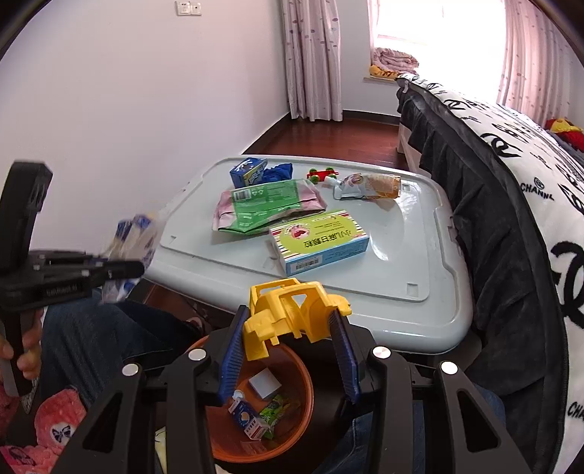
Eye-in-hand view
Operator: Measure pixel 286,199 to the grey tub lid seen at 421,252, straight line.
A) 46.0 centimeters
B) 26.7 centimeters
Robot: B)
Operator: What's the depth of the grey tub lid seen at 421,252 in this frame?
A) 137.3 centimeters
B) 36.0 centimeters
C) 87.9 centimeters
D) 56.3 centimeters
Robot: B)
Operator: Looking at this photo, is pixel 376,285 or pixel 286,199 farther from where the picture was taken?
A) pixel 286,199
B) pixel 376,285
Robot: A)
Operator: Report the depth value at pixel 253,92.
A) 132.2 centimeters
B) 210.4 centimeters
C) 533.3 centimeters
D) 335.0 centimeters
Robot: A)
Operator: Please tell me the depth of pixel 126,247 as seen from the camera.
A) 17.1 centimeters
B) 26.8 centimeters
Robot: A)
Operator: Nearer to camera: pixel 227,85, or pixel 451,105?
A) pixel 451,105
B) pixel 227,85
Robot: A)
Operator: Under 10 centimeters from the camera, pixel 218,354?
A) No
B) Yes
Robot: B)
